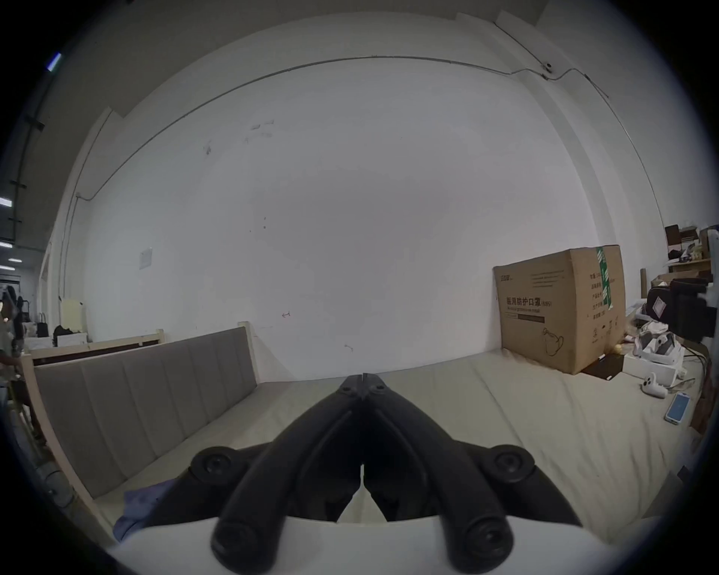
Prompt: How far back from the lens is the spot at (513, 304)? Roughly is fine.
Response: 98 cm

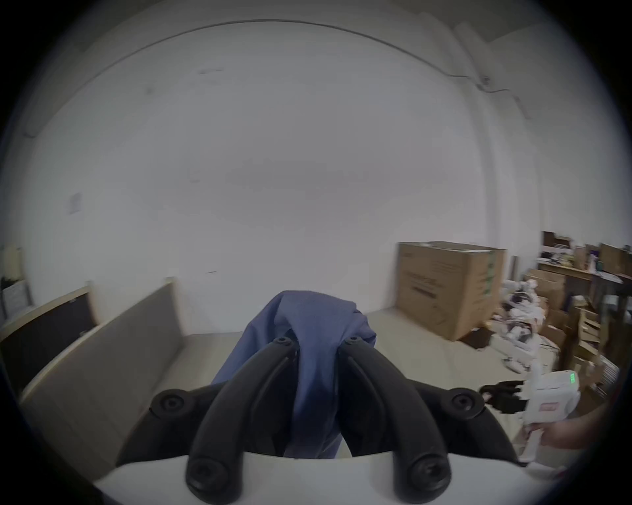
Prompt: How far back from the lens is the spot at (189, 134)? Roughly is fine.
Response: 87 cm

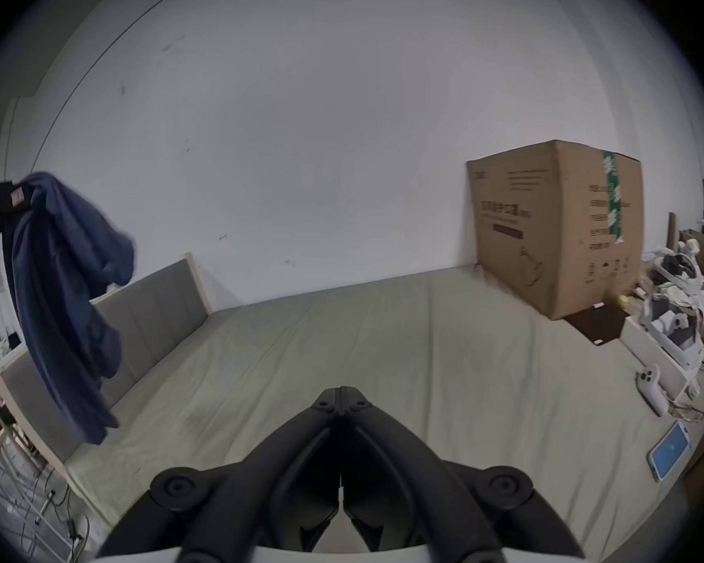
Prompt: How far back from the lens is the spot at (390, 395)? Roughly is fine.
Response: 45 cm

